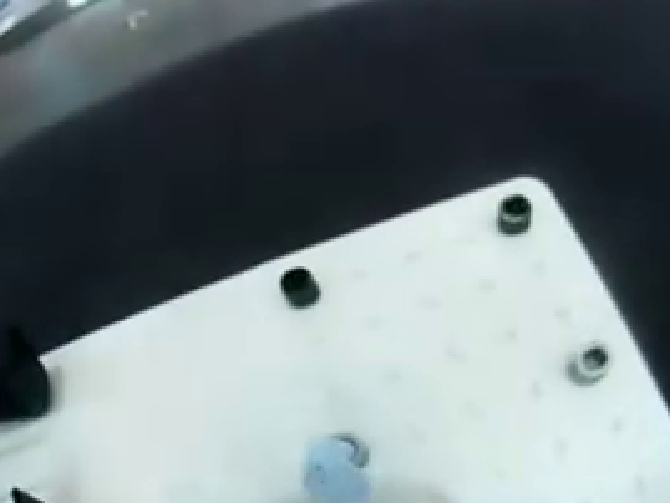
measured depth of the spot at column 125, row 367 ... 189 mm
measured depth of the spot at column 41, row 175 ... 286 mm
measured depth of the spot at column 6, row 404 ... 175 mm
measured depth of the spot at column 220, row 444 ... 163 mm
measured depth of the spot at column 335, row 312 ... 180 mm
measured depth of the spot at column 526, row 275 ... 170 mm
